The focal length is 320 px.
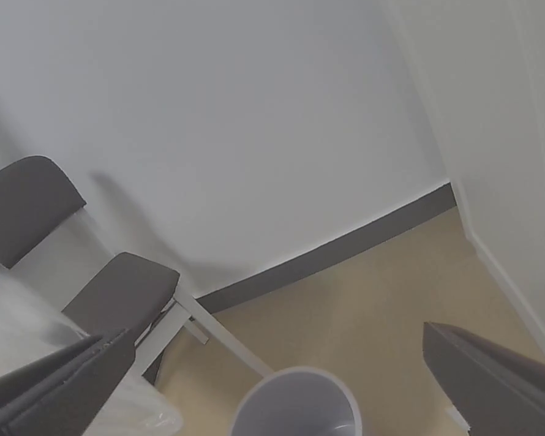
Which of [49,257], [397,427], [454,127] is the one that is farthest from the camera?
[49,257]

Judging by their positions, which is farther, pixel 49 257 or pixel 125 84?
pixel 49 257

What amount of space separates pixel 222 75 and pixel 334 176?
1.282 feet

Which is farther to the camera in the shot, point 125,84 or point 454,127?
point 125,84

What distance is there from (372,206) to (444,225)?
225 millimetres

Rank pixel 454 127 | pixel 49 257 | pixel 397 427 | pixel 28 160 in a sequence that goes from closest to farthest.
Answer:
pixel 454 127 → pixel 397 427 → pixel 28 160 → pixel 49 257

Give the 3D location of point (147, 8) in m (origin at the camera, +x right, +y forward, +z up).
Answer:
(-0.292, 0.601, 0.474)

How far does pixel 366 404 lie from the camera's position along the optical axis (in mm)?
624

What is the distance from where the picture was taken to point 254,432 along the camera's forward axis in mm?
514

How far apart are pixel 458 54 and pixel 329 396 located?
55.9 cm

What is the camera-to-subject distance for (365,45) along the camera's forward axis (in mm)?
646

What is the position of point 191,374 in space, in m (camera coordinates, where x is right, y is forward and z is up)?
(-0.257, 0.960, -0.505)

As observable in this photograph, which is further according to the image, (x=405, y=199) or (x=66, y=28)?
(x=405, y=199)

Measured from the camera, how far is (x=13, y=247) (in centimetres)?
64.4

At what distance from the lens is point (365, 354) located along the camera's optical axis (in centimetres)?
71.8

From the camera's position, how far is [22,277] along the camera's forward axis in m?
0.73

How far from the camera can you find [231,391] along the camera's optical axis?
83.5 centimetres

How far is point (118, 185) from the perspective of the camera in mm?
859

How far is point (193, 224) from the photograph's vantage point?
0.93m

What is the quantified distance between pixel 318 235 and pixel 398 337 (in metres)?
0.37

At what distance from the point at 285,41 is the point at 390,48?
25.3 centimetres

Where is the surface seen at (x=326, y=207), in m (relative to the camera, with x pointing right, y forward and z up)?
(0.151, 0.888, 0.029)

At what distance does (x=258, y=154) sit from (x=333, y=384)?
21.87 inches
